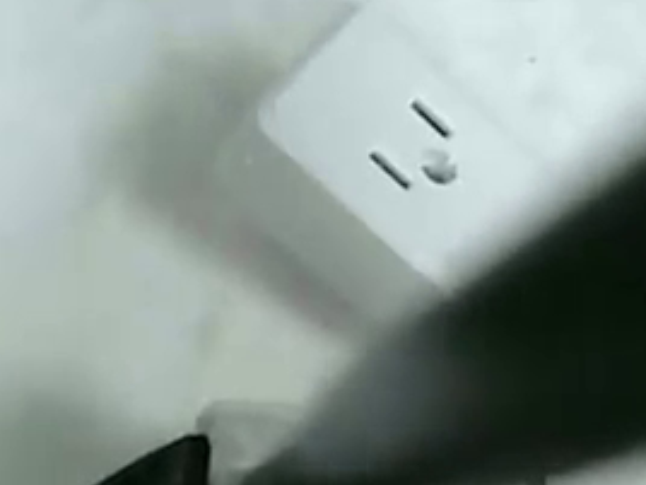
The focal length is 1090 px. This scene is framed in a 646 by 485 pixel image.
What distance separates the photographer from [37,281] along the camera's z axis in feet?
0.56

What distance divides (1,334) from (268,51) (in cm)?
6.4

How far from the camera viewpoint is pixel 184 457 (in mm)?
127

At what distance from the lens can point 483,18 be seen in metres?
0.19

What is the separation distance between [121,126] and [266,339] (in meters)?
0.04

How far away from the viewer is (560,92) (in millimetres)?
186

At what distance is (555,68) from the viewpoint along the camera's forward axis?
7.36 inches

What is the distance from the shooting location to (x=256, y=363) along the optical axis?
168 millimetres

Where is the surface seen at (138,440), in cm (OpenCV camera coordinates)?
(-2.8, 3.0, 16.4)

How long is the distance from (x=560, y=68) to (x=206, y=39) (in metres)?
0.06

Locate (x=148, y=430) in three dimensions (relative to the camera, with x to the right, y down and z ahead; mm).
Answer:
(-27, 29, 164)

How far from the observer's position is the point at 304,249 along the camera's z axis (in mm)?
169

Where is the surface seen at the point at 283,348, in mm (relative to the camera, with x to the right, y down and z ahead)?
(-6, 16, 169)

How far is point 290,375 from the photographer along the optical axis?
0.552 ft

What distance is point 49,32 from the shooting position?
0.602 ft
